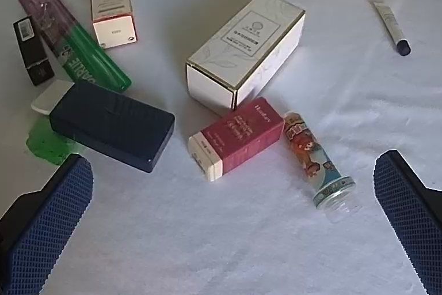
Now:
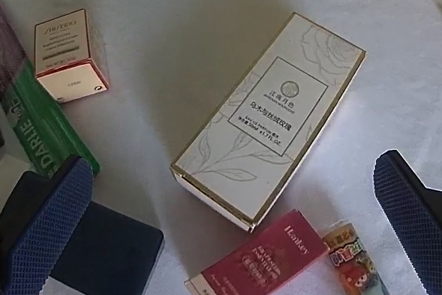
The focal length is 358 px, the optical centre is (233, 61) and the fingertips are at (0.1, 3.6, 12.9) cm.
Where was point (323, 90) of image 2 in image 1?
[277, 27]
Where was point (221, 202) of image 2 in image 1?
[214, 78]
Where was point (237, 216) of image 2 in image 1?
[224, 86]
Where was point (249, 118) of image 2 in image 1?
[233, 38]
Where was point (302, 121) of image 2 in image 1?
[264, 41]
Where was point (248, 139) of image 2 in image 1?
[232, 47]
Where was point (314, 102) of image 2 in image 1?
[272, 32]
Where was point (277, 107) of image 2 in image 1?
[249, 34]
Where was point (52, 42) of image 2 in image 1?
[105, 3]
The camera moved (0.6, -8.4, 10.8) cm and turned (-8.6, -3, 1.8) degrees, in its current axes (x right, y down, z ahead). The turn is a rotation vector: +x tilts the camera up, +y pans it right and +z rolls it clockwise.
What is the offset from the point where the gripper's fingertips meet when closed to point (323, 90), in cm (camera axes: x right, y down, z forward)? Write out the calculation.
Same point in image 1: (277, 27)
Lens distortion: small
Without the rotation = (277, 27) rotated by (8.6, 3, -1.8) degrees = (296, -31)
Parallax in y = -31 - 90 = -121 px
Pixels from centre = -31 - 61 = -92 px
Depth = (focal length * move down - pixels from centre * move ahead) / parallax = (358 * (-8.4) - (-92) * 10.8) / (-121) = (-3007.2 - (-993.6)) / (-121) = -2013.6 / (-121) = 16.6 cm
Right of the camera = (x - centre x) * depth / focal length = (323 - 233) * 16.6 / 358 = 4.2 cm
Down from the camera = (y - centre y) * depth / focal length = (90 - 61) * 16.6 / 358 = 1.3 cm
Offset = (right, down, depth) - fingertips = (4.2, 1.3, 16.6) - (0.1, 3.6, 12.9) = (4.1, -2.3, 3.7) cm
Is that point where the fingertips would close? no
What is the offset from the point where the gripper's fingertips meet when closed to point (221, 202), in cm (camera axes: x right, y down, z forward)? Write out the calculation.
Same point in image 1: (214, 78)
Lens distortion: small
Without the rotation = (214, 78) rotated by (8.6, 3, -1.8) degrees = (232, 24)
Parallax in y = 24 - 202 = -178 px
Pixels from centre = 24 - 61 = -37 px
Depth = (focal length * move down - pixels from centre * move ahead) / parallax = (358 * (-8.4) - (-37) * 10.8) / (-178) = (-3007.2 - (-399.6)) / (-178) = -2607.6 / (-178) = 14.6 cm
Right of the camera ≈ -0.5 cm
Down from the camera ≈ 6.1 cm
Offset = (right, down, depth) - fingertips = (-0.5, 6.1, 14.6) - (0.1, 3.6, 12.9) = (-0.6, 2.5, 1.7) cm
Is that point where the fingertips would close? no
